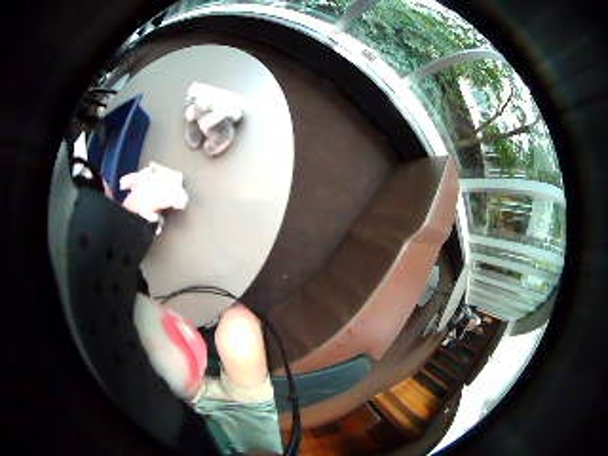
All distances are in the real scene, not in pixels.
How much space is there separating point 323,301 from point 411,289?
439 mm

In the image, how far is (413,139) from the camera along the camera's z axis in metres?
0.73

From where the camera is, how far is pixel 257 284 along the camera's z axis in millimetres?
759

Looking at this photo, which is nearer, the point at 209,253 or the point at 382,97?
the point at 209,253

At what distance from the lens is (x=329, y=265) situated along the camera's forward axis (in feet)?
2.67

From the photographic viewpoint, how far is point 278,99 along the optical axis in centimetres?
27.7

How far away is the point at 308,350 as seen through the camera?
17.85 inches

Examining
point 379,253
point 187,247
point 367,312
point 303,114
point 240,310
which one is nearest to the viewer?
point 187,247

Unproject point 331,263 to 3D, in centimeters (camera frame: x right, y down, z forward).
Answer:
(13.3, 25.3, 81.2)

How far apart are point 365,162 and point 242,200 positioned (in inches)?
34.07

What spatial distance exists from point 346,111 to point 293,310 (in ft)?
4.32

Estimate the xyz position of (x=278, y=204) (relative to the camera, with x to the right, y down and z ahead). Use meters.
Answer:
(-0.065, -0.033, 0.303)

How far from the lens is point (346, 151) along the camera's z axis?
840 mm

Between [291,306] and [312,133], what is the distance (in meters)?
1.03

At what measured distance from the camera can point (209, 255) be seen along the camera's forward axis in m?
0.27

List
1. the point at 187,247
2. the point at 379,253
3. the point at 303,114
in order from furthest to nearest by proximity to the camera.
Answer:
the point at 303,114 → the point at 379,253 → the point at 187,247

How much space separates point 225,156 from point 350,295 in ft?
2.16

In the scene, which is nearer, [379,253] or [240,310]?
[240,310]

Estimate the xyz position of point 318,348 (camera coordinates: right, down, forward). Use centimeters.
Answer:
(3.8, 51.2, 44.1)

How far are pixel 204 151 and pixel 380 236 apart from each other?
72.4 centimetres

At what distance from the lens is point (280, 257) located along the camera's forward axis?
2.570 ft

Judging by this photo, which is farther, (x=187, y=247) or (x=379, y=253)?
(x=379, y=253)

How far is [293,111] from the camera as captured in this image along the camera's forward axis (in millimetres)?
734
